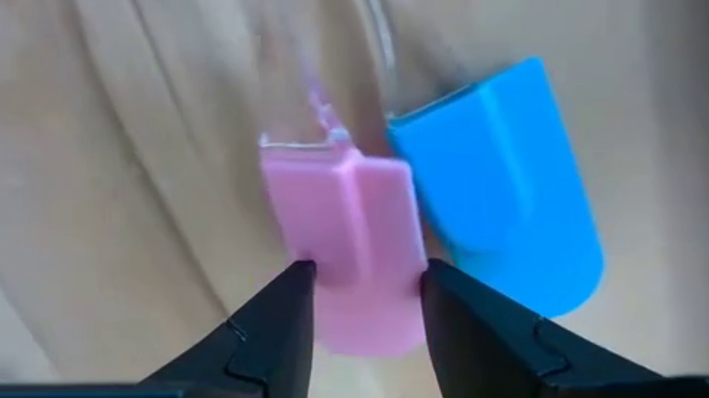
On the wrist camera, does the arm need to shift up or down to be pointed dead at the pink spatula located at (354, 238)? Answer in a sentence.
Pointing the TCP at the pink spatula located at (354, 238) means moving it in the image up.
For alignment with the blue spatula located at (501, 184), how much vertical motion in the tool frame does the gripper need? Answer in a sentence.
Seen from the wrist camera, the blue spatula located at (501, 184) sits off the gripper axis vertically, at 2.5cm up.
From the jaws, how far left or right is the blue spatula located at (501, 184)? Answer in a sentence.
The arm's lateral step to align the jaws with the blue spatula located at (501, 184) is 2.5cm to the right.
